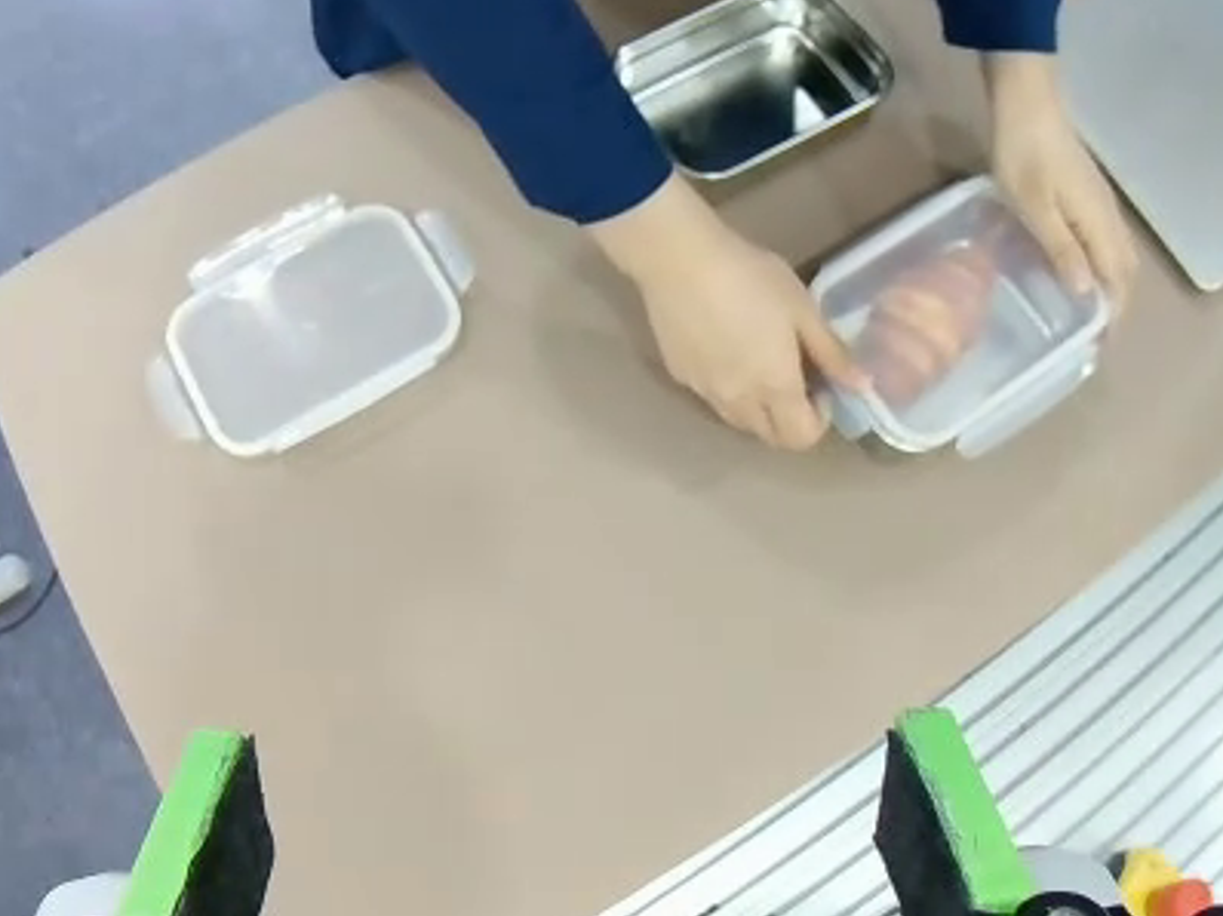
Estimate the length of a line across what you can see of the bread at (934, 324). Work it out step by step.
True size ≈ 6.7 cm
Edges: (897, 278), (961, 357)
Size in the image = sqrt((961 - 897)^2 + (357 - 278)^2) = 102 px
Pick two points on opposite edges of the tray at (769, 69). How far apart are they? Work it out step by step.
True size ≈ 11.9 cm
Edges: (720, 2), (791, 145)
Size in the image = sqrt((791 - 720)^2 + (145 - 2)^2) = 160 px
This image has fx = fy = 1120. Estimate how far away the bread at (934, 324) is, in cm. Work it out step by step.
Distance from the camera = focal length * true size / size in the image = 1120 * 6.7 / 102 = 73.6 cm
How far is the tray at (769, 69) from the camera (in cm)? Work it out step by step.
Distance from the camera = focal length * true size / size in the image = 1120 * 11.9 / 160 = 83.3 cm
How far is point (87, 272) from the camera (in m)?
0.759
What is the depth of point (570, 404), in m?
0.724
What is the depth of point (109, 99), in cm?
184.6
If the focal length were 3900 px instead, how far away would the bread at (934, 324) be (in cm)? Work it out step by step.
Distance from the camera = focal length * true size / size in the image = 3900 * 6.7 / 102 = 256.2 cm
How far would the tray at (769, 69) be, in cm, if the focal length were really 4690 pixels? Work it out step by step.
Distance from the camera = focal length * true size / size in the image = 4690 * 11.9 / 160 = 348.8 cm
